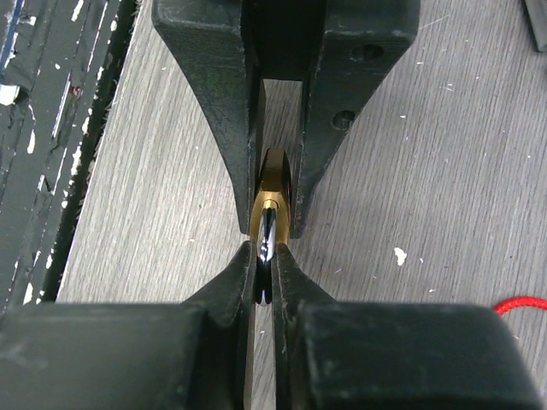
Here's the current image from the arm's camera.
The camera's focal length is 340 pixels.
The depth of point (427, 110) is 200 mm.
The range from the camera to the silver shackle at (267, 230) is 134 mm.
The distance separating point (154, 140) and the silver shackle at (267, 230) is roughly 108 mm.
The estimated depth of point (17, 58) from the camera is 203 mm.
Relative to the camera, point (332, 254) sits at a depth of 197 mm.
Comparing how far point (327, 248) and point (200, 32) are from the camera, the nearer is point (200, 32).
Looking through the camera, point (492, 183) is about 198 mm away.
